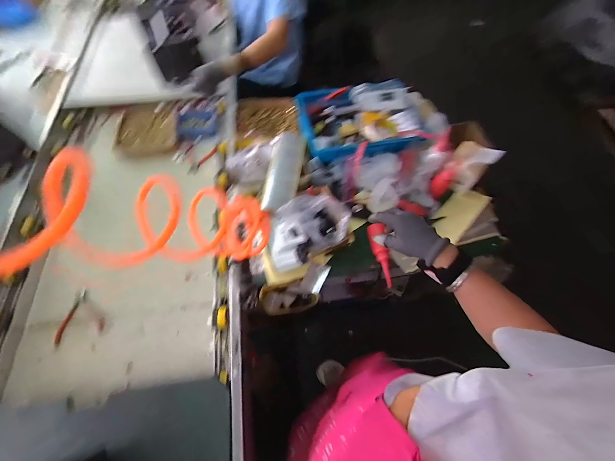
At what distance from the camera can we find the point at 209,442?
524 mm

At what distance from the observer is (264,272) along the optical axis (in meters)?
0.674

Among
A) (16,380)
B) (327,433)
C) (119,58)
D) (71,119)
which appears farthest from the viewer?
(119,58)

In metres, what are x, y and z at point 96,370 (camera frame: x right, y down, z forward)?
(-0.510, 0.338, 0.635)

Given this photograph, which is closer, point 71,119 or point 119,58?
point 71,119

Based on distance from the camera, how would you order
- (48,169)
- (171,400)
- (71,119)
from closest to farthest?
1. (171,400)
2. (48,169)
3. (71,119)

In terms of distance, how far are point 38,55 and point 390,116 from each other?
1.384m

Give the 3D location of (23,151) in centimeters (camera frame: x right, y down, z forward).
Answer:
(-86.0, -23.8, 79.3)

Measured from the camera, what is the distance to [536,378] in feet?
0.821

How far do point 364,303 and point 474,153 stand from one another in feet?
2.617

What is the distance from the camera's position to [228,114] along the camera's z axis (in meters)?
0.913

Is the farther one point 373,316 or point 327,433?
point 373,316

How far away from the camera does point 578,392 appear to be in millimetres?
212

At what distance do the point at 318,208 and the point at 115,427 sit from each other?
23.74 inches

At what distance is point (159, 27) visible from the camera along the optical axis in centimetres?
94.4

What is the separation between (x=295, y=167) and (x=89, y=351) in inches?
28.04

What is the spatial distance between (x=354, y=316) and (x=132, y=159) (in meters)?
1.155

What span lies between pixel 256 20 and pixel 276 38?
0.207 m

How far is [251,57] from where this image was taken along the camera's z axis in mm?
851

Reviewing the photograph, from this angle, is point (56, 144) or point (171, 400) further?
point (56, 144)

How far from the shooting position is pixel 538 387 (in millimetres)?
237

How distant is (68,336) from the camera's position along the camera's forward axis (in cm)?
66.6

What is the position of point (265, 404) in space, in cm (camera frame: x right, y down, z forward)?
(-20.8, 86.1, 129.2)
